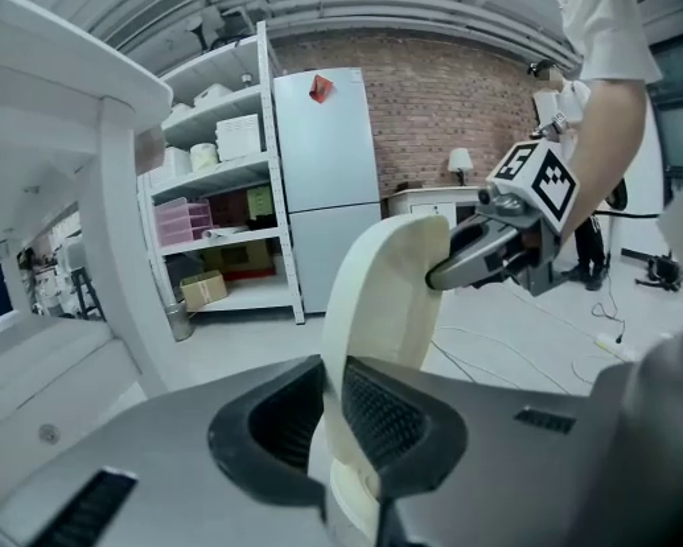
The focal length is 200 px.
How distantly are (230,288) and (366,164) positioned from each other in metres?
1.32

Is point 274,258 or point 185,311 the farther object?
point 274,258

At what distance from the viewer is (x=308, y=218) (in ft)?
3.57

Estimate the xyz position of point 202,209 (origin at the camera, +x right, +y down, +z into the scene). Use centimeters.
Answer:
(-96.1, -43.2, 115.5)

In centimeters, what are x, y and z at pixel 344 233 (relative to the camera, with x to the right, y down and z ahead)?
(1.6, -23.0, 112.4)

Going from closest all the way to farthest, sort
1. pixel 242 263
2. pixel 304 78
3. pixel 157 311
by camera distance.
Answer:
pixel 157 311, pixel 304 78, pixel 242 263

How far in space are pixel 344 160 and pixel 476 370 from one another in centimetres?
119.1

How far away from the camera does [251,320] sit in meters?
1.32

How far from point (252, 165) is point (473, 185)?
6.326 feet

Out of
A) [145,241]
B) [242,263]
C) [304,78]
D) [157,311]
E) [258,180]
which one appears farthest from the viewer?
[242,263]

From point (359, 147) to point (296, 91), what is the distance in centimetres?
50.5

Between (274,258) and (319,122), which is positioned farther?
(274,258)

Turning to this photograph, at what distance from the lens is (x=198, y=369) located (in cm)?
85.1

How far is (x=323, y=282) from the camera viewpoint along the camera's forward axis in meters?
1.21

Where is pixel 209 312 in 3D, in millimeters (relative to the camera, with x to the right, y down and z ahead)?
(-1106, 350, 1483)

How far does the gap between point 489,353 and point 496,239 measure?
894mm

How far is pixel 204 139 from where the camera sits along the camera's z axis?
1164 millimetres

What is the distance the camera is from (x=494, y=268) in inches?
6.46

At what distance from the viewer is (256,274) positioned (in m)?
1.64

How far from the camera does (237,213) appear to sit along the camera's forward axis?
157.0 cm

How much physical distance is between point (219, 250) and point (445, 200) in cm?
178.5

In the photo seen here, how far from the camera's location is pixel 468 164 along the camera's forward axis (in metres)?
1.41

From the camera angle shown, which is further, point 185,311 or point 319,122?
point 185,311
